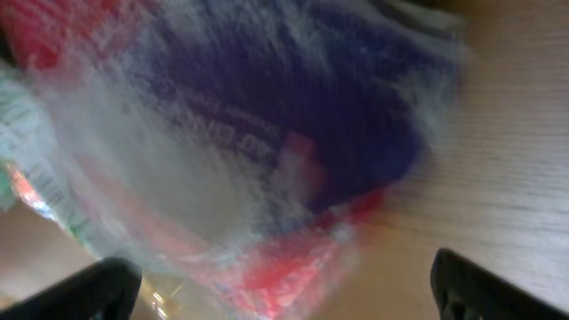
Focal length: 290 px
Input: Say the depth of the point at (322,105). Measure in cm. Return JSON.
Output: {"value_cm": 12.1}
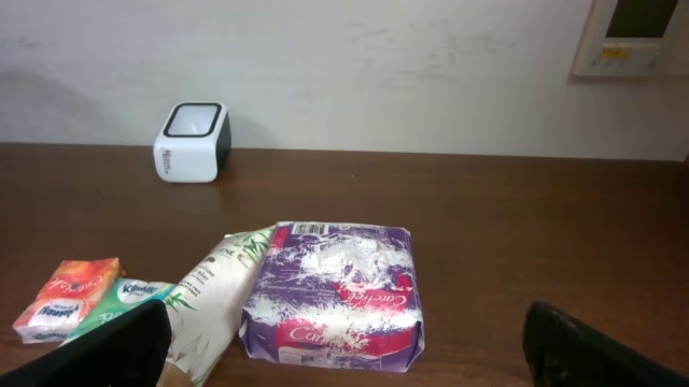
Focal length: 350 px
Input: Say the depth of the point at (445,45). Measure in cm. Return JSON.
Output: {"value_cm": 53.7}
